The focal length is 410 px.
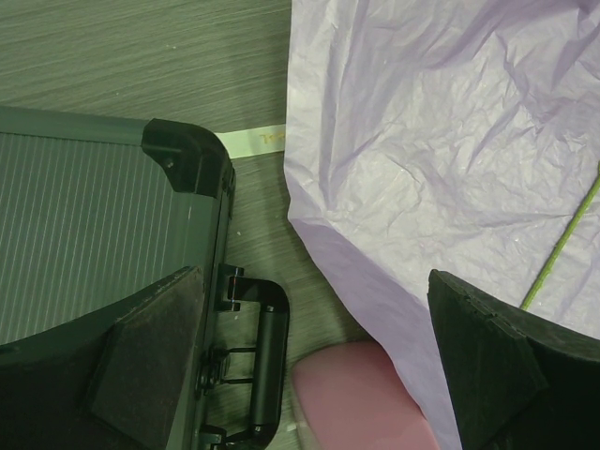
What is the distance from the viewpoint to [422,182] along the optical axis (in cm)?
36.7

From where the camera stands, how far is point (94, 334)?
0.280 ft

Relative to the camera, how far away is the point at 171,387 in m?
0.120

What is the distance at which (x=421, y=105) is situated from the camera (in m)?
0.363

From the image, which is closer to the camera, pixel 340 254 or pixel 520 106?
pixel 340 254

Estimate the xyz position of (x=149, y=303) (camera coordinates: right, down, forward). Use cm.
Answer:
(-3.9, 2.0, 10.7)

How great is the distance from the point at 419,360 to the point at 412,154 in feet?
0.608

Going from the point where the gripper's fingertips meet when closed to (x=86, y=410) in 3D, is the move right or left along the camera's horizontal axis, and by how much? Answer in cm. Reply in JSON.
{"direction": "left", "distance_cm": 4.5}

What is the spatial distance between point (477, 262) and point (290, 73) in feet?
0.777

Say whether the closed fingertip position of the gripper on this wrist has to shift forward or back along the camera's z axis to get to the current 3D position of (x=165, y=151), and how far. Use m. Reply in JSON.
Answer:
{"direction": "forward", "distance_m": 0.115}

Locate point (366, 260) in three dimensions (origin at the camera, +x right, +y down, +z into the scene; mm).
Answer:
(59, 31, 354)

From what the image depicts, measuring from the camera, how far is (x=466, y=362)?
4.27 inches

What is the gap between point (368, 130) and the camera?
0.348 metres

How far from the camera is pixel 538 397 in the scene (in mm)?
72

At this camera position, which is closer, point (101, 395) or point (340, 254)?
point (101, 395)

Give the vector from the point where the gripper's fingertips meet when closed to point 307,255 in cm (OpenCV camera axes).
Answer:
(0.2, 0.9, 21.4)

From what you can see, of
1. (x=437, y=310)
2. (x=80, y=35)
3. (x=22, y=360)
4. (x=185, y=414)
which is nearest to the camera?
(x=22, y=360)

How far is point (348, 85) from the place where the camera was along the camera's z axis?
31.5 centimetres

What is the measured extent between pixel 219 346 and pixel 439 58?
308 millimetres

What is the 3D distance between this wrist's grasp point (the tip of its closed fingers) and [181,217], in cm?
13.9

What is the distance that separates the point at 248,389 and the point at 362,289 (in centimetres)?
12.9

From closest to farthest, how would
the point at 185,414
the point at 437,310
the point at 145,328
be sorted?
the point at 145,328 → the point at 437,310 → the point at 185,414

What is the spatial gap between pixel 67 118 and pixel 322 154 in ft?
0.600

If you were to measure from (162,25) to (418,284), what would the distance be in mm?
341

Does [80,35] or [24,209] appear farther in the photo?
[80,35]

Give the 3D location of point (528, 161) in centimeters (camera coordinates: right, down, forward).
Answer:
(22.3, -6.2, 38.1)

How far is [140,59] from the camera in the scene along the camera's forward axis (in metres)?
0.382
